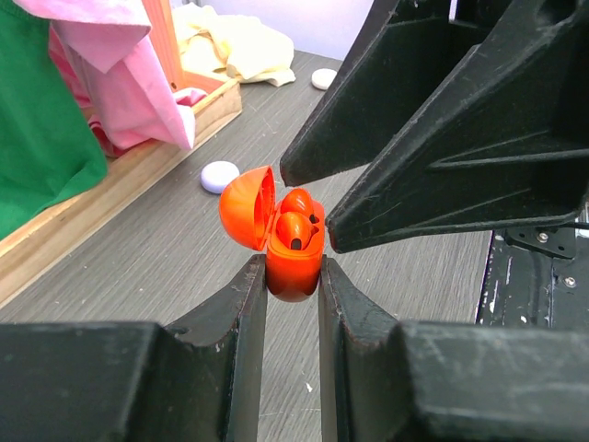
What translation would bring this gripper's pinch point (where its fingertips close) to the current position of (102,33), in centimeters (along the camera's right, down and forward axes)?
(-14.1, -15.7, 11.6)

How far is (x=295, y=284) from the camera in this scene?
4.95 inches

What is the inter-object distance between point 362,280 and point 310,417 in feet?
0.457

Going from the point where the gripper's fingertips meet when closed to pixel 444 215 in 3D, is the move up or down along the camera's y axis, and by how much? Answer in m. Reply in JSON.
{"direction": "up", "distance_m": 0.019}

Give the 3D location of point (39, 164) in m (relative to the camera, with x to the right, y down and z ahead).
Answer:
(-0.255, -0.058, 0.356)

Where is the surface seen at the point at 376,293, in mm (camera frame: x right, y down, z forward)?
(81, 70, 357)

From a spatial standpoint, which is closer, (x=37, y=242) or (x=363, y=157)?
(x=363, y=157)

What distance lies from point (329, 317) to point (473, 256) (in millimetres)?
352

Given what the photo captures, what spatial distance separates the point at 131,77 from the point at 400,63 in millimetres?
278

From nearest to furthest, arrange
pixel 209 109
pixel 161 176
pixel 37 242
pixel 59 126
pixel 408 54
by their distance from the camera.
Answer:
pixel 408 54 < pixel 59 126 < pixel 37 242 < pixel 161 176 < pixel 209 109

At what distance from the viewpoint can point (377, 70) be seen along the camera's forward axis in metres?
0.135

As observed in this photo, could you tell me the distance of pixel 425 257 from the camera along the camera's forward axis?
0.389 metres

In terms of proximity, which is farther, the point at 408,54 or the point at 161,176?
the point at 161,176

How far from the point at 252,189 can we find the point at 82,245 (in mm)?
344

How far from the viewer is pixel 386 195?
0.102 metres

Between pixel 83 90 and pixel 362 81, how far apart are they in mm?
388

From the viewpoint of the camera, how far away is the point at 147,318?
335 millimetres

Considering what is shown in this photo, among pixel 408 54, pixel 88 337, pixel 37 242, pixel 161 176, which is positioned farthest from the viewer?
pixel 161 176

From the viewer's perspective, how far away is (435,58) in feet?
0.466

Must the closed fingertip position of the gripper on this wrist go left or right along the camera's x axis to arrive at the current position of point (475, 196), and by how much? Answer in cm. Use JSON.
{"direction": "right", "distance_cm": 6.0}

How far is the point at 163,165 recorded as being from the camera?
460mm

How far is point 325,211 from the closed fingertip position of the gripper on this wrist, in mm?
285

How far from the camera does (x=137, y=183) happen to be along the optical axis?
43.1 cm

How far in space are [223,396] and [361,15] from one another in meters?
0.769

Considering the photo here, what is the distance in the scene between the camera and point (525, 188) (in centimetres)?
11.7

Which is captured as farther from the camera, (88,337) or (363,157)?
(363,157)

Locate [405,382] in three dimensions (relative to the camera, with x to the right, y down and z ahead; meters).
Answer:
(0.012, 0.017, 0.038)
